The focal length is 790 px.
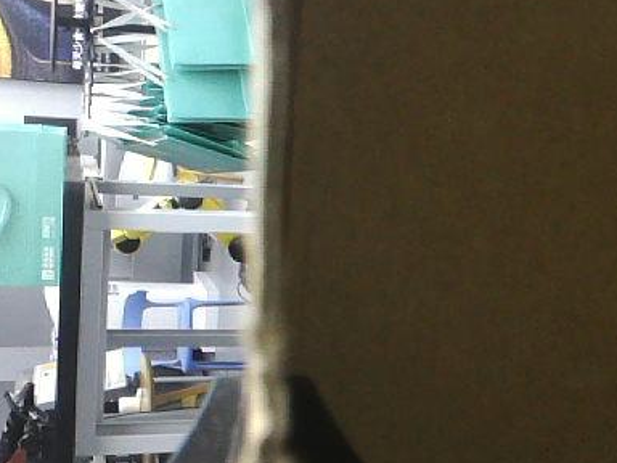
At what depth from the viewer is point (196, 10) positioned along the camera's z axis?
7.321ft

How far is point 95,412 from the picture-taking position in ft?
6.910

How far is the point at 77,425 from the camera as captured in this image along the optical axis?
6.811 ft

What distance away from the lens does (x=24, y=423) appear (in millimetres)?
2674

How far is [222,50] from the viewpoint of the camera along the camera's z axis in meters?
2.203

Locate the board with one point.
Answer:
(527, 200)

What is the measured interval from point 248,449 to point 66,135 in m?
2.442

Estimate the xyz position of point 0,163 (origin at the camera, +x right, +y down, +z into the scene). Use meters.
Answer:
(-0.919, -0.204, 2.331)

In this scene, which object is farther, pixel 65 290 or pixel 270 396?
pixel 65 290

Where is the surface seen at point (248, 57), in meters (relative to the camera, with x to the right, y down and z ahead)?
(-0.169, -0.489, 2.216)

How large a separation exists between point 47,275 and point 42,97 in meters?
4.614

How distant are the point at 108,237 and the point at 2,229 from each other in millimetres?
443

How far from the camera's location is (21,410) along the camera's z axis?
106.86 inches

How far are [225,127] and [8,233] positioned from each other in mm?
741

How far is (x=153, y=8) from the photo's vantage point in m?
2.314

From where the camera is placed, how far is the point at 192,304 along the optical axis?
206.01 inches

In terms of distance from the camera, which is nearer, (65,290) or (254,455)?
(254,455)
